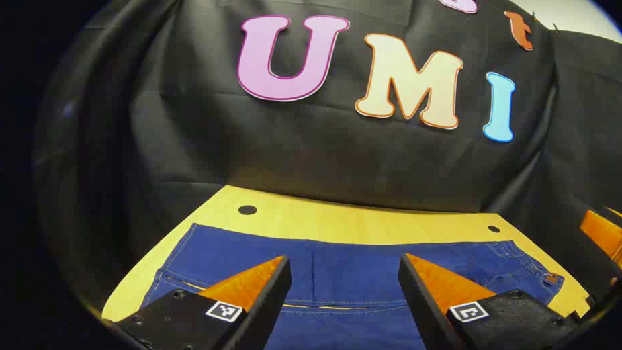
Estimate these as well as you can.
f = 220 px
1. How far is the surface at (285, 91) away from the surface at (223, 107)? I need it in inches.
8.4
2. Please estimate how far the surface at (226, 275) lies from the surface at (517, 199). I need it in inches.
41.4
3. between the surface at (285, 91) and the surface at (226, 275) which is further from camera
surface at (285, 91)
